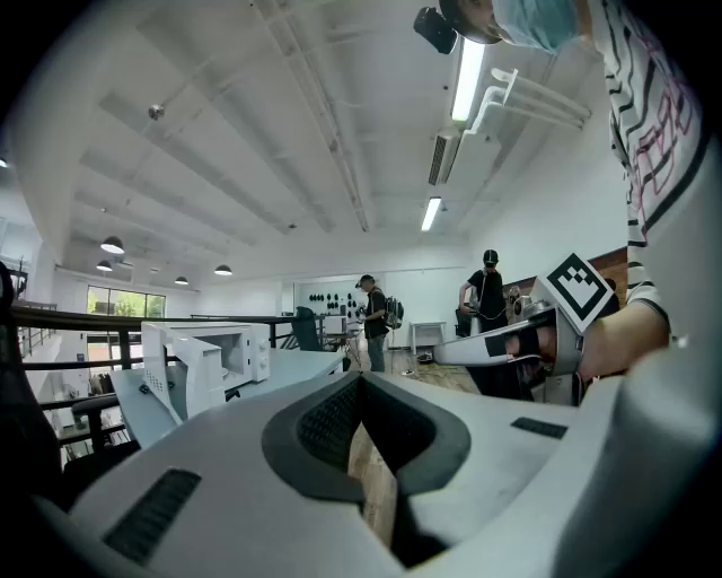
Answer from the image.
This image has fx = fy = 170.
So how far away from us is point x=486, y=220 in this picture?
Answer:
3.46 m
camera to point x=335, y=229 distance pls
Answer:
5.20 m
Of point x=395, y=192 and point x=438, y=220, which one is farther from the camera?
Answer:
Point x=438, y=220
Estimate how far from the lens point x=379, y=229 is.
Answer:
4.97 m
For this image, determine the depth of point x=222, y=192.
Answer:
2.78 m
